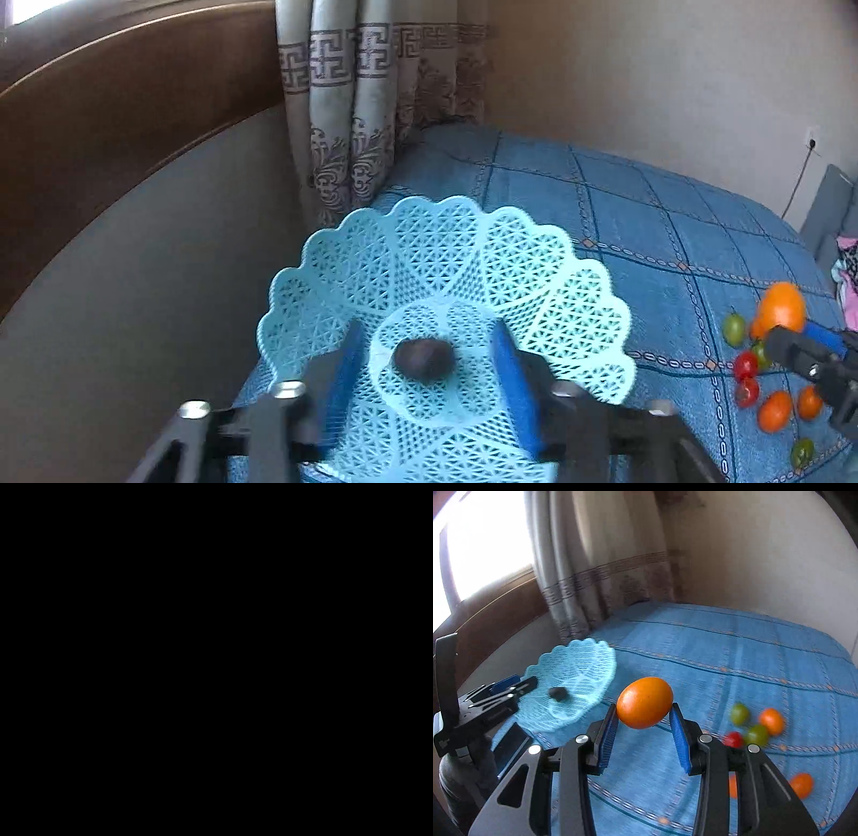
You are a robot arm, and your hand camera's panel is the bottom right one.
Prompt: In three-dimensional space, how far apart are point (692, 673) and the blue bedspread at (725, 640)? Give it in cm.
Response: 13.0

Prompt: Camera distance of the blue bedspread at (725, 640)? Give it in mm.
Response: 334

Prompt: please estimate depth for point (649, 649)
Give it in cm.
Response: 35.0

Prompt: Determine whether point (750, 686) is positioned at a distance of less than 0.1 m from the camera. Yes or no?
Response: No

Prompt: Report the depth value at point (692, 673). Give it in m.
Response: 0.282

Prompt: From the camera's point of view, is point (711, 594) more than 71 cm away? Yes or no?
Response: Yes

